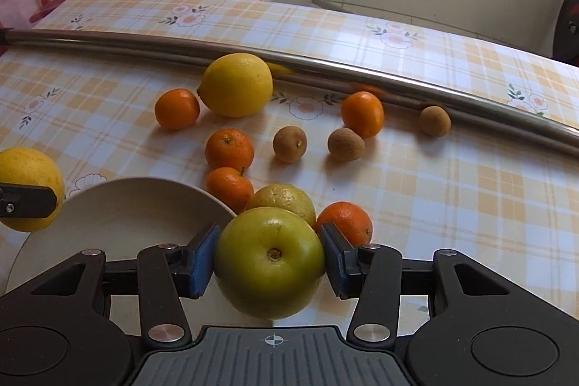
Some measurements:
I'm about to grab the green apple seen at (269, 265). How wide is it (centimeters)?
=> 3.6 cm.
